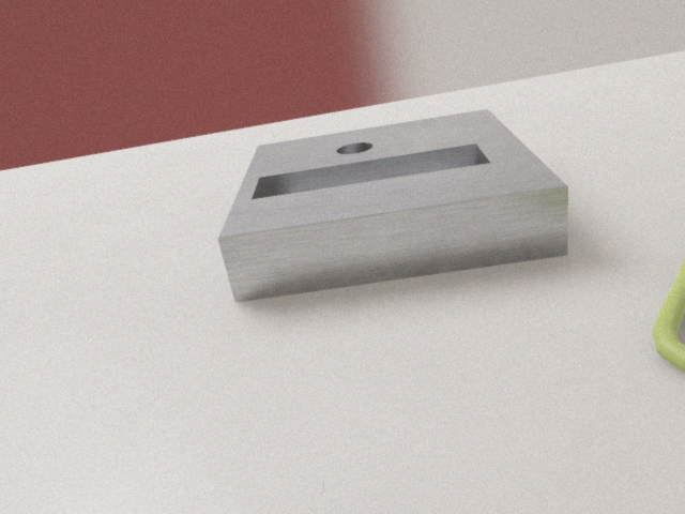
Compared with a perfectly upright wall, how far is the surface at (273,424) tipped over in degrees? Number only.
90

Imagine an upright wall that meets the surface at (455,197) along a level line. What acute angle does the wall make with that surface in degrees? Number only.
88

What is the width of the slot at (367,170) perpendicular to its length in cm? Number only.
3

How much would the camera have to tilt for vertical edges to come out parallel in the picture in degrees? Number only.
26

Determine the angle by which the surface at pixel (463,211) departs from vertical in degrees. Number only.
0

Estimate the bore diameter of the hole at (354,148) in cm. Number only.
2

